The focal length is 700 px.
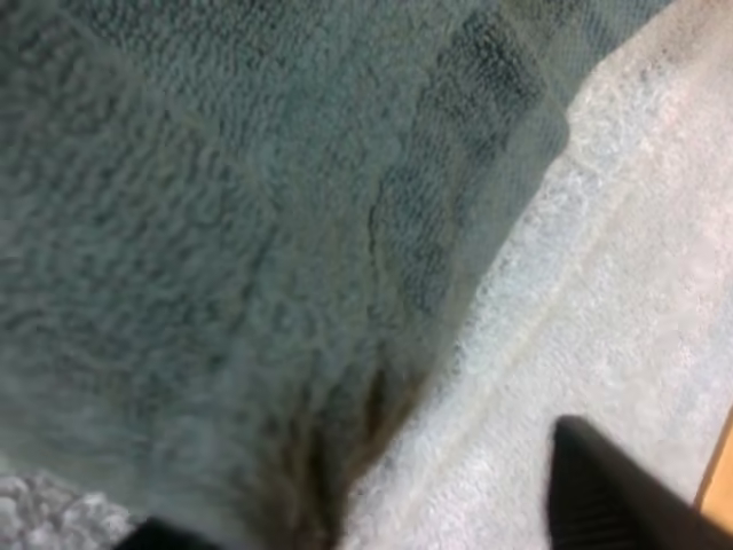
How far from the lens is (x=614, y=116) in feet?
0.71

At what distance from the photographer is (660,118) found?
9.43 inches

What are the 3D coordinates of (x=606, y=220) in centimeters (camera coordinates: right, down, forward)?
(7.0, -2.1, 21.7)

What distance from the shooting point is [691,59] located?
25.4 cm

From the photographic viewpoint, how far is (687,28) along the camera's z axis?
252mm

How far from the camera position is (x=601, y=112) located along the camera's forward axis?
8.37 inches

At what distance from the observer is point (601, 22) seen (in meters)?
0.21

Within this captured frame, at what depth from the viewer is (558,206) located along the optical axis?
0.650ft

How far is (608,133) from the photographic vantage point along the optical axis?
21.6 centimetres

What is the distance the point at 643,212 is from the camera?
9.20 inches
